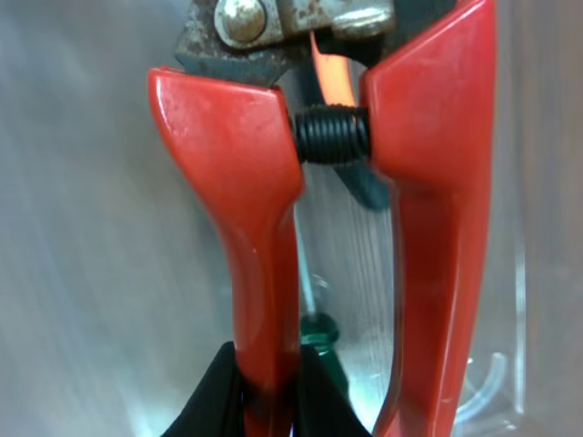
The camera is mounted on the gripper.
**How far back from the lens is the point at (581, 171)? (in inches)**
The depth is 6.4 inches.

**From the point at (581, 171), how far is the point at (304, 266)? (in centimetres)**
roughly 11.7 centimetres

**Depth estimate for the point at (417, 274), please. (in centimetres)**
I'd say 7.2 centimetres.

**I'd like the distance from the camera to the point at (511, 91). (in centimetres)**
I'd estimate 14.9 centimetres.

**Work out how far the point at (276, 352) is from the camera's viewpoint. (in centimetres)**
Depth: 7.1 centimetres.

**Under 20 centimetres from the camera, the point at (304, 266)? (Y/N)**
Y.

